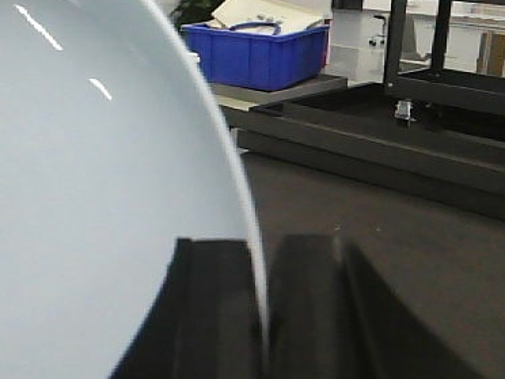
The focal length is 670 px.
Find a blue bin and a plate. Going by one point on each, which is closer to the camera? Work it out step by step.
Blue bin: pixel (261, 61), depth ≈ 184.0 cm
Plate: pixel (29, 139), depth ≈ 16.6 cm
Depths: 16.6 < 184.0
Closer to the camera: plate
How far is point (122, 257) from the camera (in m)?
0.157
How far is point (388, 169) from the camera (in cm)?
113.0
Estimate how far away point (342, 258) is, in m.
0.103
